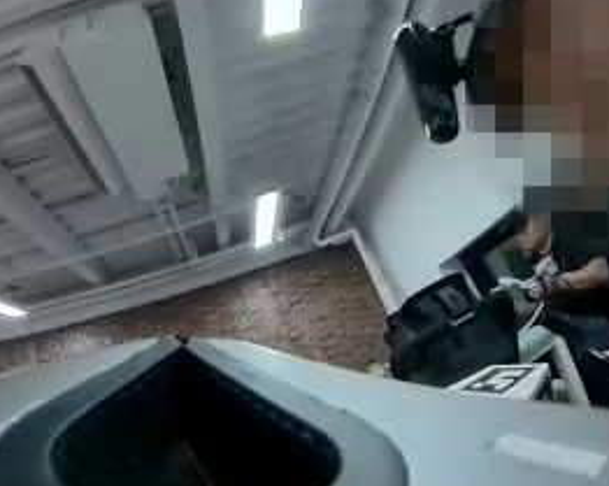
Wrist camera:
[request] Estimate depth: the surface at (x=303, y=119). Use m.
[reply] 3.24 m.
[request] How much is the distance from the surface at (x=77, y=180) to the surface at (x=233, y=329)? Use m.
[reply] 2.62 m.
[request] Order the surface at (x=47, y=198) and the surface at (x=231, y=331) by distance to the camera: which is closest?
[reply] The surface at (x=47, y=198).
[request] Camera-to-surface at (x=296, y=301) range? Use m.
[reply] 4.54 m.
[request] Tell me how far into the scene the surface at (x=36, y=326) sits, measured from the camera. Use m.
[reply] 3.71 m.
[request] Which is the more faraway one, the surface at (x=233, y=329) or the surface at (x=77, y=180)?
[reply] The surface at (x=233, y=329).
